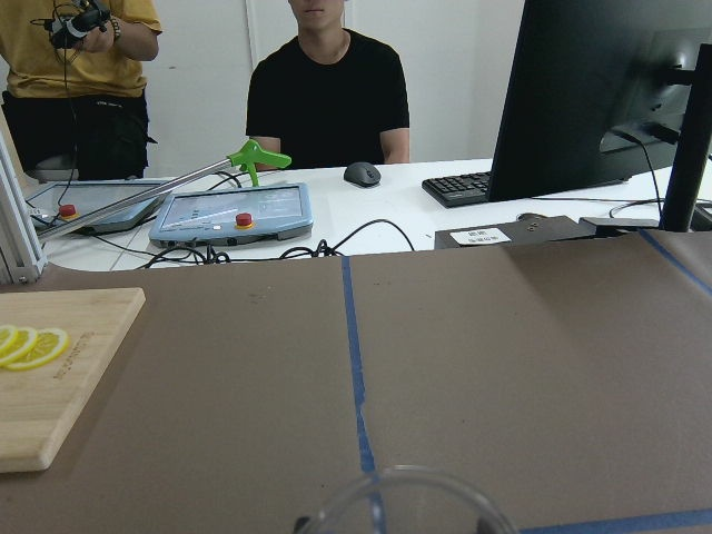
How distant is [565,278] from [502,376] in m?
0.203

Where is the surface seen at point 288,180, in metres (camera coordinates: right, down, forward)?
(-0.165, -0.204, 1.239)

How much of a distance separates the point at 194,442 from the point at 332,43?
1.278m

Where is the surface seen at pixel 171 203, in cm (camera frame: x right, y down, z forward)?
(-37.9, -12.7, 105.0)

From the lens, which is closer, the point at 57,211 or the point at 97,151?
the point at 57,211

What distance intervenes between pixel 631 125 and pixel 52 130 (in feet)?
5.060

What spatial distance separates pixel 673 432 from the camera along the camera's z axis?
396 mm

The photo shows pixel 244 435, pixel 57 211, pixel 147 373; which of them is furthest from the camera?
pixel 57 211

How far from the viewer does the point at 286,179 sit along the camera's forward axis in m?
1.239

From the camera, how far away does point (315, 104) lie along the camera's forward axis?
1.466 meters

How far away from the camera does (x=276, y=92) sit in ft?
4.803

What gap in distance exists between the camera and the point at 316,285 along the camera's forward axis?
23.83 inches

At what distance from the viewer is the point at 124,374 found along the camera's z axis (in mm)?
474

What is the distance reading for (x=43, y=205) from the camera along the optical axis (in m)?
1.063

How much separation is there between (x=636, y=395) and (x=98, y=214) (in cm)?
90.6

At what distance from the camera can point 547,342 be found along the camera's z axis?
499 mm

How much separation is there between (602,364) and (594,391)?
40mm

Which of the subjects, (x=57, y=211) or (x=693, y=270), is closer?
(x=693, y=270)

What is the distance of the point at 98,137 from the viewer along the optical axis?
54.84 inches

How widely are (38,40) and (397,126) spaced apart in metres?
1.056

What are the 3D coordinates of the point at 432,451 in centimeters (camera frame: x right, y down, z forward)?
(5.6, 14.0, 38.7)

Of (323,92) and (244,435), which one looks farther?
(323,92)

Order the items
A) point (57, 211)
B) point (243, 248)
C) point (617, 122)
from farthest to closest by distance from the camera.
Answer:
1. point (57, 211)
2. point (243, 248)
3. point (617, 122)
